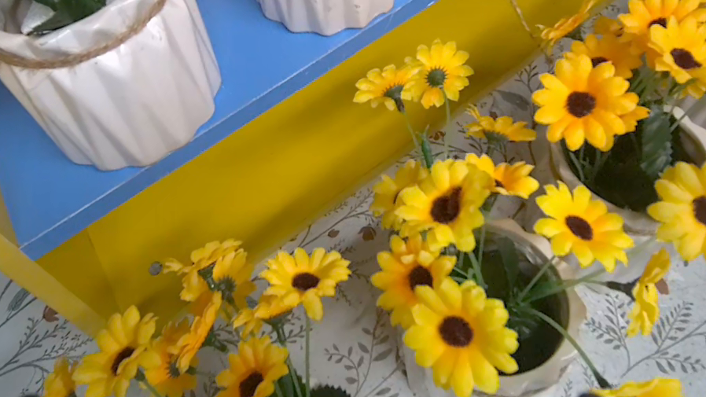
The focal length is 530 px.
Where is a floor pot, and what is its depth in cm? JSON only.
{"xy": [114, 79], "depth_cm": 21.0}
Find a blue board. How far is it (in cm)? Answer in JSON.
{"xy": [56, 194], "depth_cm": 25.0}
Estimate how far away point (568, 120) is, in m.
0.233
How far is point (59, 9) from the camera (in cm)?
20.1
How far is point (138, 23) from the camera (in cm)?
20.6
